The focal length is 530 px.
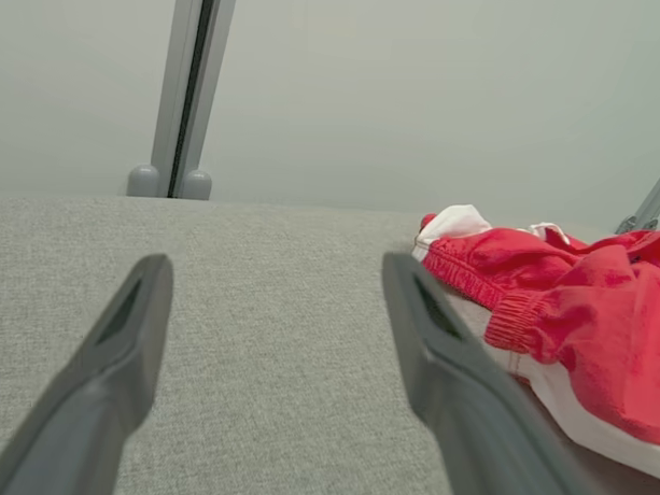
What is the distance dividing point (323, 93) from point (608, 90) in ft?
1.762

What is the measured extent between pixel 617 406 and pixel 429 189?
68.9 cm

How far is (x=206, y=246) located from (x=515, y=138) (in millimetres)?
721

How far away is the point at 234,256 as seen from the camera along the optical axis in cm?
32.6

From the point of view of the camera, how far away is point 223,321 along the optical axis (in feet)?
0.875

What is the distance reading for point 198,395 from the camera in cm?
22.2

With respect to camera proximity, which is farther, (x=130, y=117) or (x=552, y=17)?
(x=552, y=17)

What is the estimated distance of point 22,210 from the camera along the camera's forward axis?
1.026ft

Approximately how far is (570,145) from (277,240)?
78.9cm

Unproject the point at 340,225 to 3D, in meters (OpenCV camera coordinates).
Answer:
(0.008, -0.018, 0.423)

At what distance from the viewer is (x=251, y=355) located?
25.2cm

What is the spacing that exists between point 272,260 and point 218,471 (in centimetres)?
15.8

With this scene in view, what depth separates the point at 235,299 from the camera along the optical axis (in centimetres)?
28.6

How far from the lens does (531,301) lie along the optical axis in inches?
11.04

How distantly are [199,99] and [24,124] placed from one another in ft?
0.679

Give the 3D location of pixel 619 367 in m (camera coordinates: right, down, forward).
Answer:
(0.129, 0.053, 0.245)

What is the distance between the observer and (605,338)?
255 millimetres

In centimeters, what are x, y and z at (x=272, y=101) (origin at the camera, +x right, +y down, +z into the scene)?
(-7.5, -19.4, 69.3)

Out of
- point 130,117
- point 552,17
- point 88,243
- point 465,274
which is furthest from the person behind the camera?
point 552,17

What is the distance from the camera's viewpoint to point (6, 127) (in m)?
0.572

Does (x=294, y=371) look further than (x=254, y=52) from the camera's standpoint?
No

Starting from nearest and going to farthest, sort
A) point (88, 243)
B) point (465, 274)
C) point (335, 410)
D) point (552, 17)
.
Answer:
point (335, 410)
point (88, 243)
point (465, 274)
point (552, 17)

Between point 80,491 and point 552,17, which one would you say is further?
point 552,17
